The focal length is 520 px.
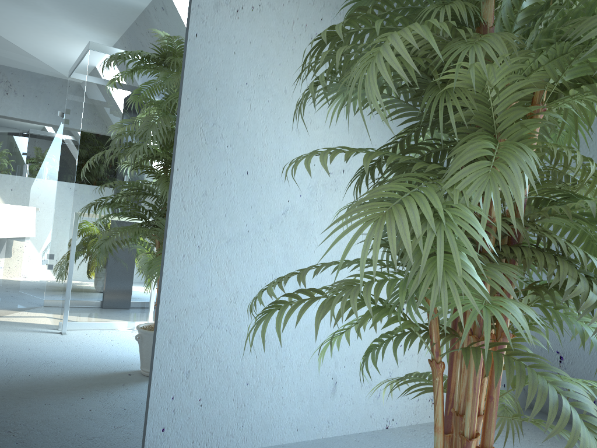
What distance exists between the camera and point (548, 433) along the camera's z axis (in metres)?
2.59

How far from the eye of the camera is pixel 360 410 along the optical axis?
2.33 m

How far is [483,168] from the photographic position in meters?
0.86

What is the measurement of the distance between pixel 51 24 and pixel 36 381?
1133 mm

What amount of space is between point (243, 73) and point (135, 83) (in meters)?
0.41

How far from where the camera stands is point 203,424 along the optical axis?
6.34 ft

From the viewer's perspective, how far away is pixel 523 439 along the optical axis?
8.06ft

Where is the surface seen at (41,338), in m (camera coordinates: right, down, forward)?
(-0.82, 0.37, 1.65)

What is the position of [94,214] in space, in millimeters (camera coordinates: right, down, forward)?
(-679, -30, 1722)

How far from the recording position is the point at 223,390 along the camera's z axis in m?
1.97

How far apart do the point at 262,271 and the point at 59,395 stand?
0.82 meters

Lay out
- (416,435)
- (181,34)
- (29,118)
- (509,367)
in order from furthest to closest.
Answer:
(416,435)
(181,34)
(29,118)
(509,367)

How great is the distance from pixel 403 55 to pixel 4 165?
1333 mm

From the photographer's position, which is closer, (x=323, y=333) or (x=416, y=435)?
(x=323, y=333)

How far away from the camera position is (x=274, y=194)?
206cm

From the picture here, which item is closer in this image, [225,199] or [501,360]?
[501,360]

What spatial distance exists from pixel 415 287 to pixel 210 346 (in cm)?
133

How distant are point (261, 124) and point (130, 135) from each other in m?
0.50

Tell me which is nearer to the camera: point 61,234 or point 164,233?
point 61,234

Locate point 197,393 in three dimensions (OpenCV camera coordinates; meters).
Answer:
(-0.38, 0.63, 1.92)

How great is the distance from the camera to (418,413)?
252cm

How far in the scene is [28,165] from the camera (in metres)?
1.61

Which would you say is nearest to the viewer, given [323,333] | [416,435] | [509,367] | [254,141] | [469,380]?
[509,367]
